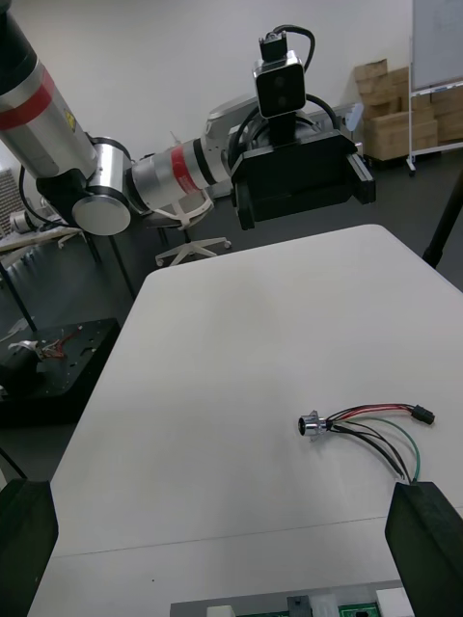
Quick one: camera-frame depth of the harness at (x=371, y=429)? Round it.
19 inches.
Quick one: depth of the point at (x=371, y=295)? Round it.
31 inches.
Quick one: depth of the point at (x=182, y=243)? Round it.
154 inches.
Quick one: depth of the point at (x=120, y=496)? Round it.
20 inches.
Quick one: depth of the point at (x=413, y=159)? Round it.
178 inches.
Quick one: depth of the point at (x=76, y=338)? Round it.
90 inches.
